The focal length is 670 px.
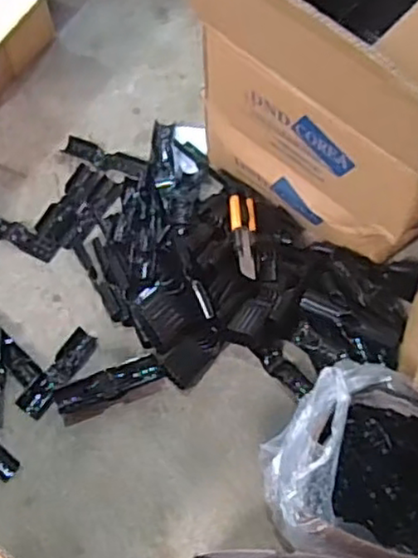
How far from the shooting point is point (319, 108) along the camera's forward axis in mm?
723

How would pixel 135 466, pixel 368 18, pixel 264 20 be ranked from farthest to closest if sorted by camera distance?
pixel 368 18
pixel 135 466
pixel 264 20

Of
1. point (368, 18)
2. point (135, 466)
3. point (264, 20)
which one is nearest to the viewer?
point (264, 20)

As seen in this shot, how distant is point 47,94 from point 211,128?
12.04 inches

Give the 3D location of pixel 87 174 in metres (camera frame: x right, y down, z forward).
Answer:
(-0.177, -0.147, 1.019)

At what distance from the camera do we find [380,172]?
72.4 centimetres

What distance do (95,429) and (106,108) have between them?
20.26 inches

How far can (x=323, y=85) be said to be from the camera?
68.8cm

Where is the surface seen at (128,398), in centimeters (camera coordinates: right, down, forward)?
(-10.0, 15.2, 82.6)

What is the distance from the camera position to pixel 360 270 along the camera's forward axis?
2.918 ft

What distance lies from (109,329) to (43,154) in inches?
12.61

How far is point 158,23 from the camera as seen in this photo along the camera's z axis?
3.794ft

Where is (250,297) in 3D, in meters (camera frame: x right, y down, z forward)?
(0.053, 0.026, 0.833)

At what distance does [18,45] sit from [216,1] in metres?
0.48

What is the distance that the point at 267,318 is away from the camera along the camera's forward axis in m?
0.82

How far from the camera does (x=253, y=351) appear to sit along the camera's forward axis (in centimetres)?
85.0

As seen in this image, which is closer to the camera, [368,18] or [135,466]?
[135,466]

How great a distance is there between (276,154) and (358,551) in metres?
0.48

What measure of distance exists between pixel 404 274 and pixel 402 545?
361 mm

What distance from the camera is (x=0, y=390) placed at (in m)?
0.84

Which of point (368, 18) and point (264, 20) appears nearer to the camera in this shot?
point (264, 20)

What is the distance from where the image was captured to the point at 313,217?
0.88m

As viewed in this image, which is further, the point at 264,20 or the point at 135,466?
the point at 135,466
